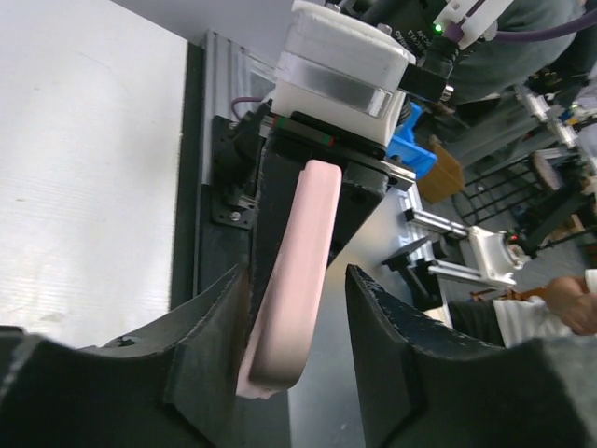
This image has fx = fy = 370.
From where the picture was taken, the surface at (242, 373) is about 125 millimeters away.
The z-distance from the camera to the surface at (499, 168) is 3937 millimeters.
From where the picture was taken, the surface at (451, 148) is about 3562 millimeters away.
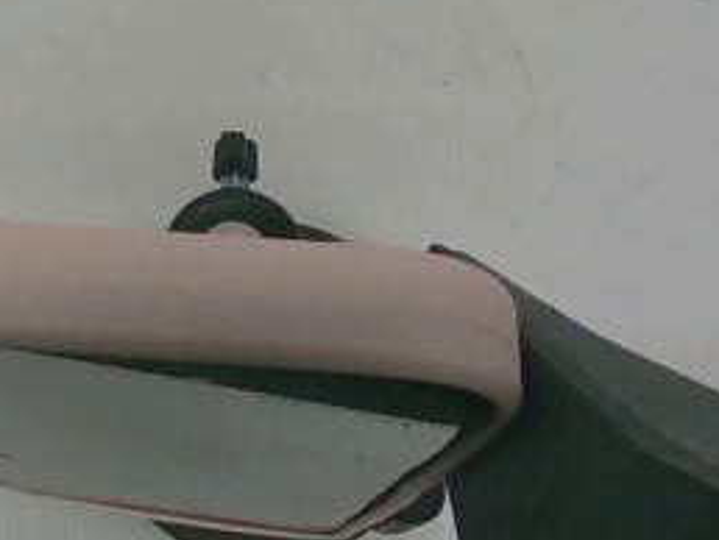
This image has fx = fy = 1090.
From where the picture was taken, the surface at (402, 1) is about 409 millimeters away.
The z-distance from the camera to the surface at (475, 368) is 108 millimeters.
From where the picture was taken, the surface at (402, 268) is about 105 millimeters away.
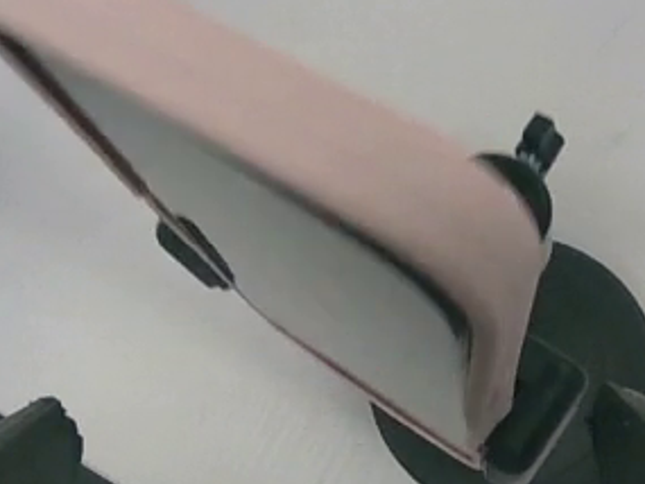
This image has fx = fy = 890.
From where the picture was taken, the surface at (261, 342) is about 373 millimeters away.
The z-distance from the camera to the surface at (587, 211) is 363 millimeters.
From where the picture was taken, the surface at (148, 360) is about 381 millimeters away.
